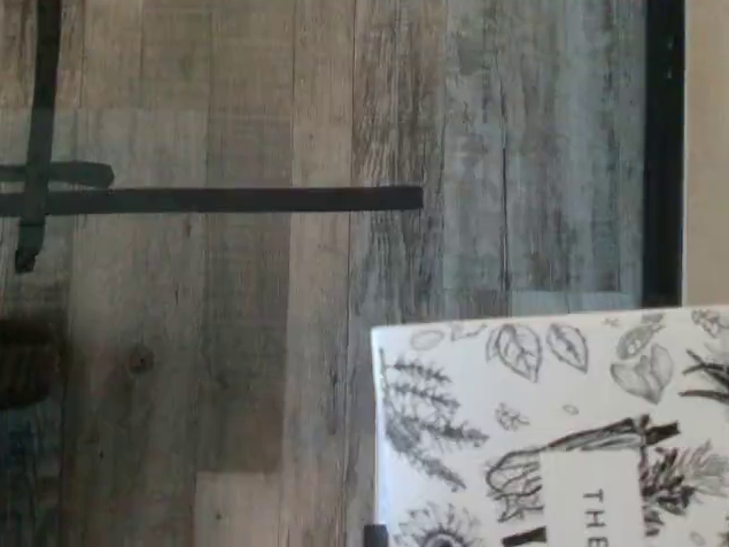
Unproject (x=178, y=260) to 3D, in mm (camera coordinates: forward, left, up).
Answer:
(532, 142, 10)

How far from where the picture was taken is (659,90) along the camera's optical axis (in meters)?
0.525

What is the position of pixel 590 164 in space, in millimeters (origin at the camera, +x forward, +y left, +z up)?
(533, -174, 83)

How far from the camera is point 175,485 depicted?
0.518 m

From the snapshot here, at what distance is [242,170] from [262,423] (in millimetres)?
193

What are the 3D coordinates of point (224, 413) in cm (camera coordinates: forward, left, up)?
(52.2, 10.6, -10.5)

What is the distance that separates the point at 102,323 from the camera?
0.530m

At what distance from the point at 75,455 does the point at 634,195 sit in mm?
466

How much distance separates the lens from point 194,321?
528 mm

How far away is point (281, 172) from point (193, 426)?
0.669 ft

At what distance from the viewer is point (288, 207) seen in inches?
21.04

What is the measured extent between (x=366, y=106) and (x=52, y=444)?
349mm

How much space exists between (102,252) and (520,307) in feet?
1.055

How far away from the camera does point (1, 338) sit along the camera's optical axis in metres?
0.414

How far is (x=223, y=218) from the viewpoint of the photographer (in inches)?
21.05

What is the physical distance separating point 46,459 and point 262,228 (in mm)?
235

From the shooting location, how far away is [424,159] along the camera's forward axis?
1.755 ft

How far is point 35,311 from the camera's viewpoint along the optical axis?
53.1 centimetres
